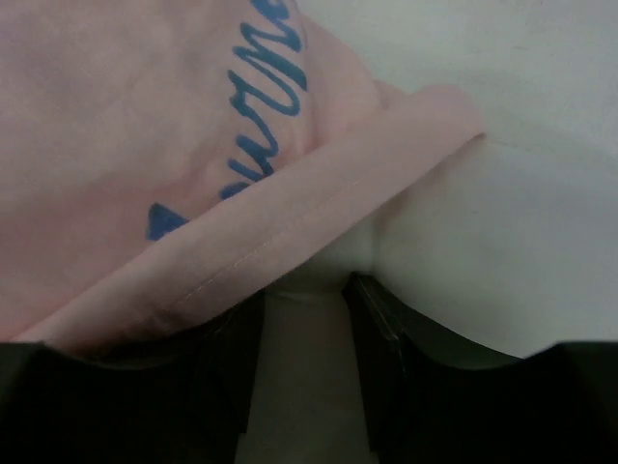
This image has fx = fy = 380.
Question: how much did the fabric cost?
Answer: i can't tell the price from a photo.

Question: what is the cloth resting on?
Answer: it's lying on a plain, whitish surface.

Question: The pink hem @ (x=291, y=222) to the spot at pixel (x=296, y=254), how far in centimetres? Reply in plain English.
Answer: About 1.0 cm, straight-line.

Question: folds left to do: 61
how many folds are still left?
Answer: there are 61 folds left.

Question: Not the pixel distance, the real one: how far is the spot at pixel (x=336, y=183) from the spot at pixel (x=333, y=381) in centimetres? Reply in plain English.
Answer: It comes to 6.8 cm.

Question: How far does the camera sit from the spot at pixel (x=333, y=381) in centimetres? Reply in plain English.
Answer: Approximately 13.1 cm.

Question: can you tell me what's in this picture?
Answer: it's a dim close-up of a pink piece of fabric with blue cursive-style lettering, lying on a plain pale surface, with two dark gripper fingers at the bottom.

